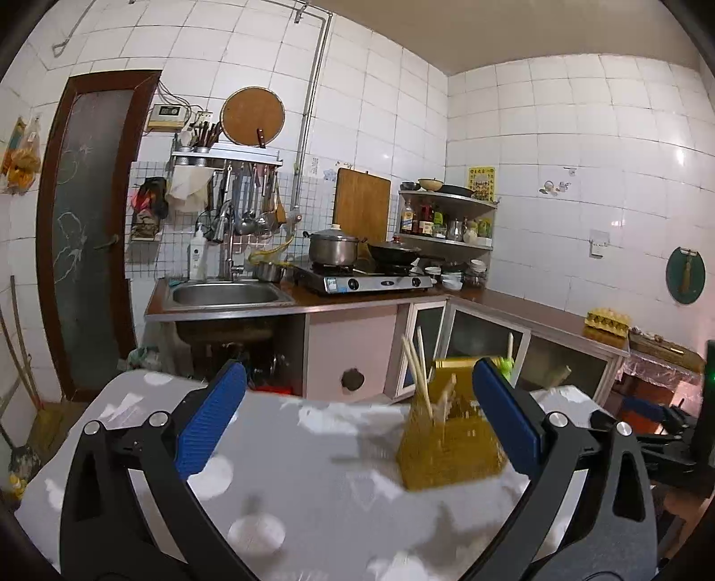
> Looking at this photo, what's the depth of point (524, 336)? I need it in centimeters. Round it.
around 119 cm
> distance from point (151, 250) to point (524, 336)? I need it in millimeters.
around 1933 mm
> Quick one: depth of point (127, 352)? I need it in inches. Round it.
around 43 in
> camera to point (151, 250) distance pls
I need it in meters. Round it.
around 1.11 m
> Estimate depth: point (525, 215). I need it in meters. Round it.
around 1.66 m
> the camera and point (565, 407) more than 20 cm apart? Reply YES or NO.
YES
